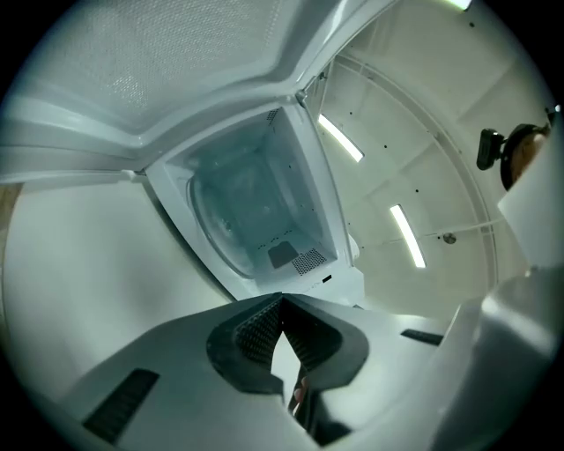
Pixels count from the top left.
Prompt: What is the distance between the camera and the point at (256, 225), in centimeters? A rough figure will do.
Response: 45 centimeters.

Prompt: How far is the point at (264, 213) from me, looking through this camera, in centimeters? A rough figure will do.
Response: 45 centimeters.

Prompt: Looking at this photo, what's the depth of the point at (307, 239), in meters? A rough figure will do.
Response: 0.36 meters.

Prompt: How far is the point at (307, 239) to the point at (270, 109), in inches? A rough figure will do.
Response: 12 inches.

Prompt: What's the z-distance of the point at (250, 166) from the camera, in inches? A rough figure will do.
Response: 16 inches.

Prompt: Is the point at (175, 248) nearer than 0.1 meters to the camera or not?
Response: No.

